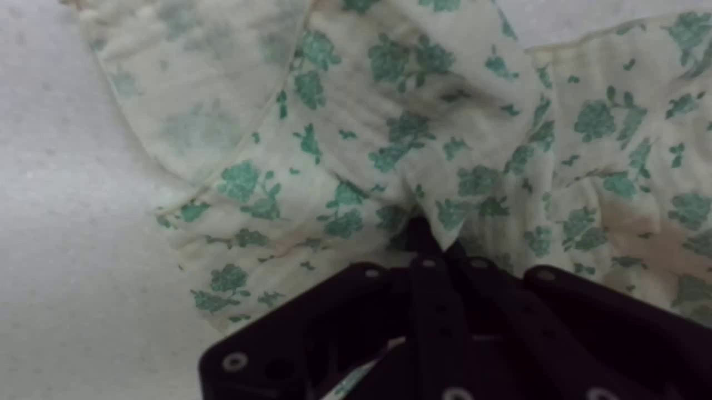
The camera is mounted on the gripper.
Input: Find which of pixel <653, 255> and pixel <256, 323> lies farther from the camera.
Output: Pixel <653, 255>
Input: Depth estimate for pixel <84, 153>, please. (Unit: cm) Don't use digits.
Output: Fifteen centimetres
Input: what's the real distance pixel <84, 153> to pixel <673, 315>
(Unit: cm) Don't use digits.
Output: Nineteen centimetres
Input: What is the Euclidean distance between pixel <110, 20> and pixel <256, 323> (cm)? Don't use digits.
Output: Eleven centimetres
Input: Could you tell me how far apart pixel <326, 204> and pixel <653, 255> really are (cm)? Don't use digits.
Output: Thirteen centimetres
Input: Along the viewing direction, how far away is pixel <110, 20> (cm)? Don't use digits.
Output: Thirteen centimetres
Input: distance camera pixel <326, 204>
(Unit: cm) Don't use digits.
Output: Fifteen centimetres
